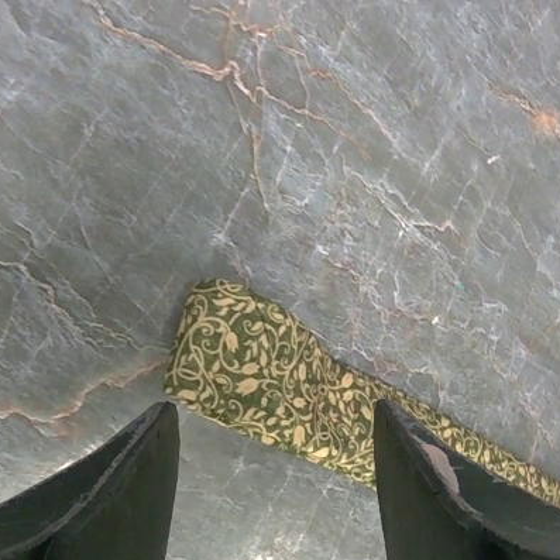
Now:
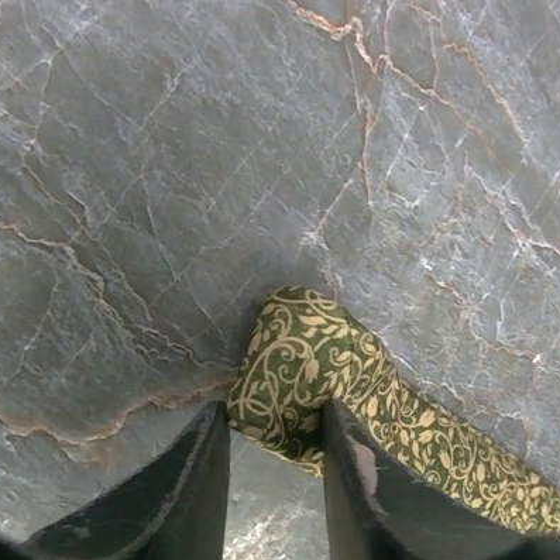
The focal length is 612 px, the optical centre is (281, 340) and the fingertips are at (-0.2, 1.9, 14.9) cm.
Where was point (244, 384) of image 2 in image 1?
[176, 358]
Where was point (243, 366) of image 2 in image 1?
[174, 345]
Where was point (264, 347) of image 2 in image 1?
[188, 328]
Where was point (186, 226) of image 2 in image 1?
[115, 239]
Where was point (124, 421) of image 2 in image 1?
[83, 400]
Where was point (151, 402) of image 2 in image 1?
[104, 383]
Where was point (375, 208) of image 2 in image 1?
[271, 209]
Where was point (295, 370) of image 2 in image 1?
[216, 342]
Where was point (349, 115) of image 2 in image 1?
[238, 137]
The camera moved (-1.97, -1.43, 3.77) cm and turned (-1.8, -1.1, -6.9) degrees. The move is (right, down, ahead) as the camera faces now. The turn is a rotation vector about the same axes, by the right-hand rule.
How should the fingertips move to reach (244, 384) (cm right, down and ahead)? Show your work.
Match in image 1: (176, 358)
Lens distortion: small
With the camera's turn undone = (176, 358) rotated by (1.8, 1.1, 6.9) degrees = (188, 327)
Disparity in y = 327 − 384 = -57 px
Pixels from centre = 327 − 340 = -13 px
Depth = (focal length × move down − pixels from centre × move ahead) ÷ disparity = (612 × (-1.43) − (-13) × 3.77) ÷ (-57) = (-875.16 − (-49.01)) ÷ (-57) = -826.15 ÷ (-57) = 14.5 cm
Right of the camera = (x − centre x) × depth ÷ focal length = (244 − 281) × 14.5 ÷ 612 = -0.9 cm
Down from the camera = (y − centre y) × depth ÷ focal length = (384 − 340) × 14.5 ÷ 612 = 1.0 cm
Offset = (right, down, depth) − fingertips = (-0.9, 1.0, 14.5) − (-0.2, 1.9, 14.9) = (-0.7, -0.9, -0.4) cm
Between the fingers? yes
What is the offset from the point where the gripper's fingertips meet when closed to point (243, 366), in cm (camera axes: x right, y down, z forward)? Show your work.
Match in image 1: (174, 345)
Lens distortion: small
With the camera's turn undone = (174, 345) rotated by (1.8, 1.1, 6.9) degrees = (187, 314)
Disparity in x = 187 − 243 = -56 px
Pixels from centre = 187 − 281 = -94 px
Depth = (focal length × move right − pixels from centre × move ahead) ÷ disparity = (612 × (-1.97) − (-94) × 3.77) ÷ (-56) = (-1205.64 − (-354.38)) ÷ (-56) = -851.26 ÷ (-56) = 15.2 cm
Right of the camera = (x − centre x) × depth ÷ focal length = (243 − 281) × 15.2 ÷ 612 = -0.9 cm
Down from the camera = (y − centre y) × depth ÷ focal length = (366 − 340) × 15.2 ÷ 612 = 0.6 cm
Offset = (right, down, depth) − fingertips = (-0.9, 0.6, 15.2) − (-0.2, 1.9, 14.9) = (-0.7, -1.3, 0.3) cm
Between the fingers? maybe
